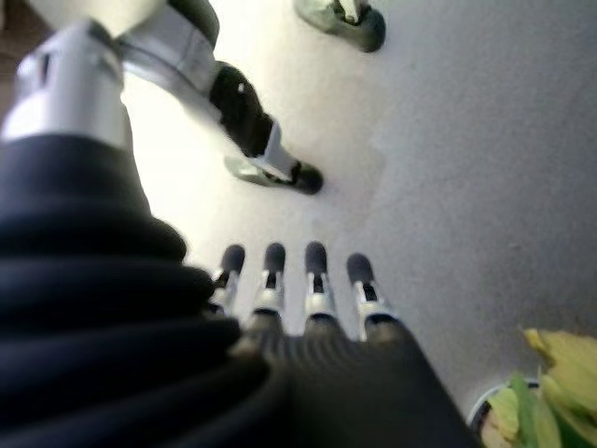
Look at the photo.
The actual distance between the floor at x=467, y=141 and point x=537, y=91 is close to 148 mm.
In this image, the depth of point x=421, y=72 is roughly 513 mm.
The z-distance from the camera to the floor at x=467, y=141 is 508 mm.
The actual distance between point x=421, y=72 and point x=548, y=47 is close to 229 mm.
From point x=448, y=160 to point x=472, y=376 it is 398 mm.
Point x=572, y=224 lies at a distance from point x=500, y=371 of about 291 mm.
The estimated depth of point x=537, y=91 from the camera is 492 mm.
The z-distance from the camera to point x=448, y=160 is 512 mm.
